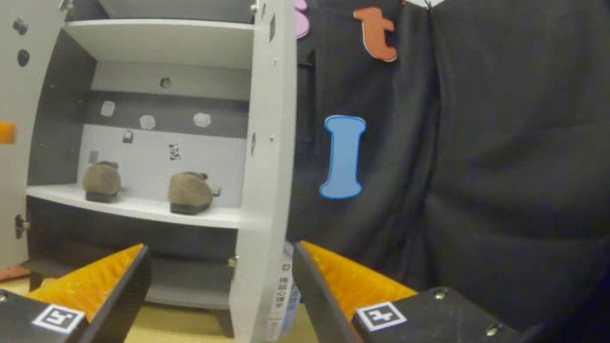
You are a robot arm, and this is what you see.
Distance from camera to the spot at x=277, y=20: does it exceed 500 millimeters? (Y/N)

N

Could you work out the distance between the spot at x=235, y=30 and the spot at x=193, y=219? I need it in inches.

18.0 inches

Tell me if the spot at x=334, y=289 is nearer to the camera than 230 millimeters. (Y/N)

Y

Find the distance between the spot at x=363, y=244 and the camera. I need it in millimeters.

1038 millimeters

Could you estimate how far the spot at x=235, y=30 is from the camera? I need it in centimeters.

51.6 centimeters

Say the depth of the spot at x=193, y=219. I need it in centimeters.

48.3 centimeters

